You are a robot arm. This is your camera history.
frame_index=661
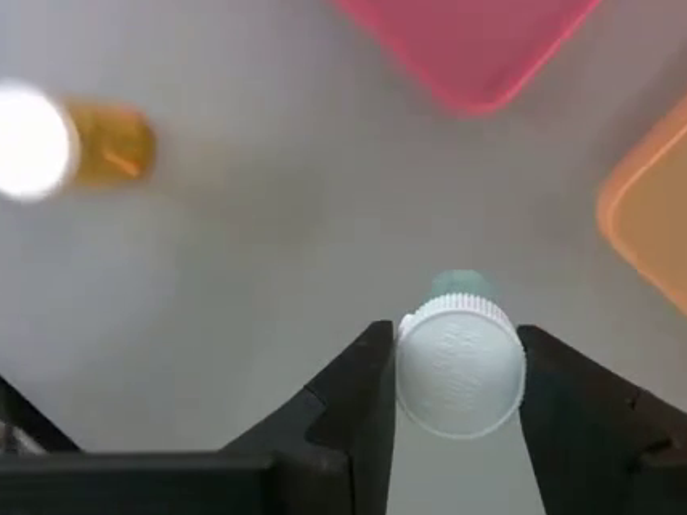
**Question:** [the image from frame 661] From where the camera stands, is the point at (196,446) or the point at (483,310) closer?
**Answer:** The point at (483,310)

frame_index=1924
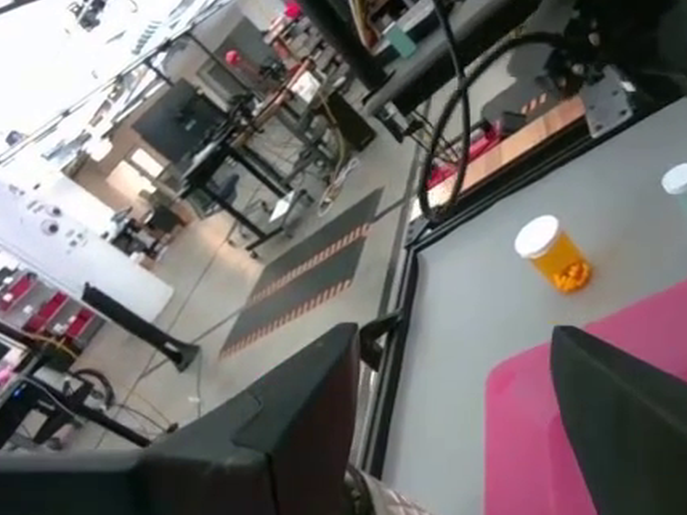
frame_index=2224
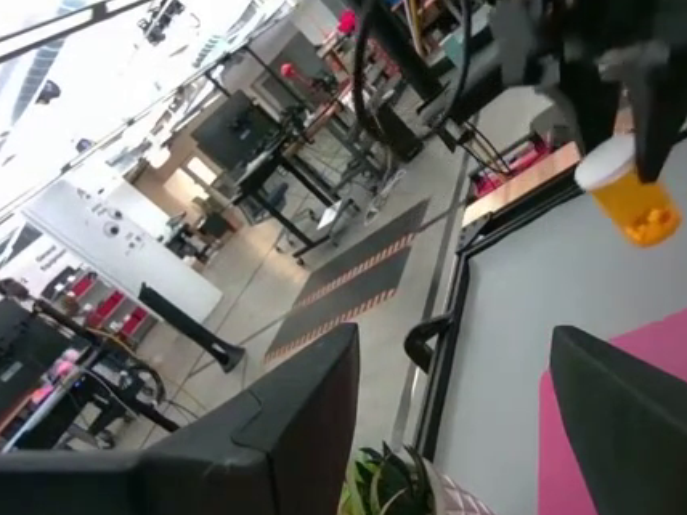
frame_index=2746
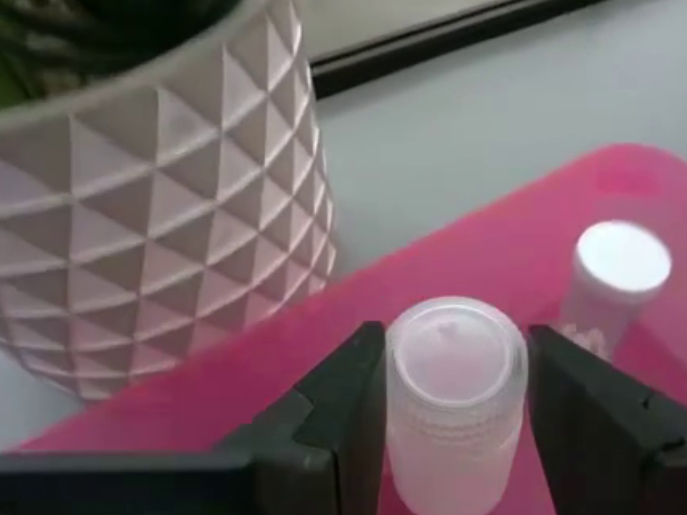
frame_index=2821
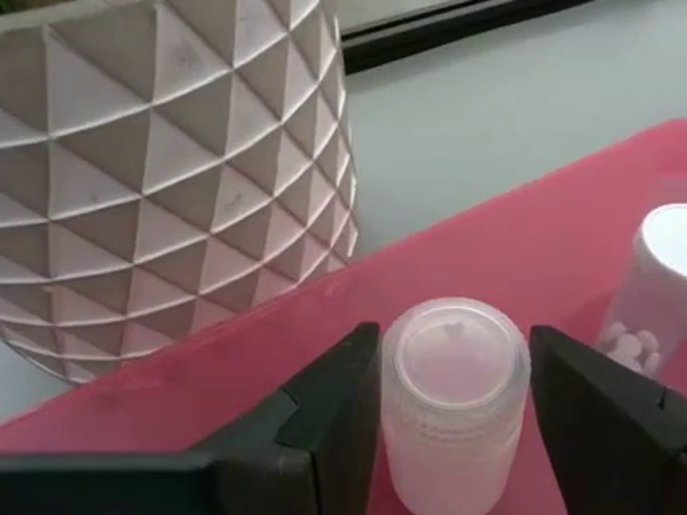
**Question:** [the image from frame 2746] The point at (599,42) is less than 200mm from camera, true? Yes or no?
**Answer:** No

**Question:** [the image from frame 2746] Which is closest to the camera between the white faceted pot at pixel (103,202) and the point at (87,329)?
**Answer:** The white faceted pot at pixel (103,202)

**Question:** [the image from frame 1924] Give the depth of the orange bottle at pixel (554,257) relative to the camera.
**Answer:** 443mm

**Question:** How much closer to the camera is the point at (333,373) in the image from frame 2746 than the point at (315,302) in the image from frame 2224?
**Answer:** 3867mm

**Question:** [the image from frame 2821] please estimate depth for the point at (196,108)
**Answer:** 102mm

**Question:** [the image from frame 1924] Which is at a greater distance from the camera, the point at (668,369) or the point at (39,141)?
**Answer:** The point at (39,141)

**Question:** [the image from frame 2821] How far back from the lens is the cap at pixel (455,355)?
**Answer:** 106mm

